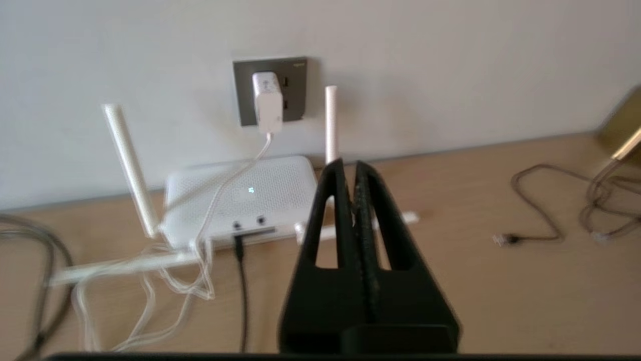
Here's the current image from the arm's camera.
Question: Compare the dark grey wall socket @ (296, 93) with the white adapter @ (267, 100): which one is closer to the camera?
Answer: The white adapter.

Question: Which is nearest the camera out of the white router @ (240, 197) and pixel (511, 147)?
Answer: The white router @ (240, 197).

Question: Pixel (540, 255) vs pixel (64, 307), which is nearer the lens?
Answer: Pixel (64, 307).

Question: I need to know: is pixel (109, 211) over 90 cm from the camera?
Answer: No.

Question: Estimate the camera's range to pixel (12, 175).
Answer: 39.2 cm.

